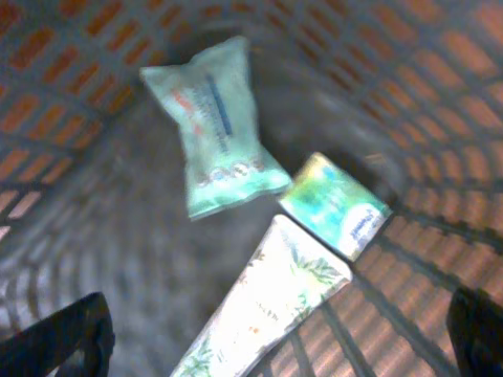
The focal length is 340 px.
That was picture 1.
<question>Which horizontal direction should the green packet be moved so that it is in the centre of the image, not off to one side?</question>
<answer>Left.</answer>
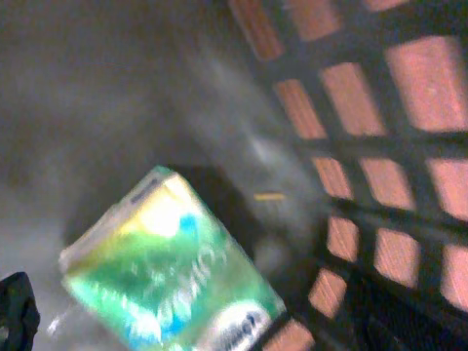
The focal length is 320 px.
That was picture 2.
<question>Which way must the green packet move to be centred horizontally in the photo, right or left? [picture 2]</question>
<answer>Right.</answer>
